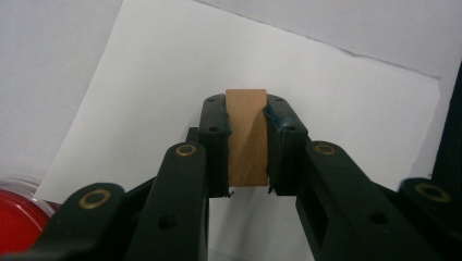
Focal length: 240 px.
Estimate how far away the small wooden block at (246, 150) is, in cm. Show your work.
Physical size ≈ 4.0 cm
Edges: (246, 89), (247, 185)
Size in the image = √((247 - 246)² + (185 - 89)²) = 96 px
Distance from the camera = focal length × physical size / size in the image = 240 × 4.0 / 96 = 10.0 cm
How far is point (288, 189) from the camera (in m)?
0.087
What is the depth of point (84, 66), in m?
0.110
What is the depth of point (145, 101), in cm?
10.9
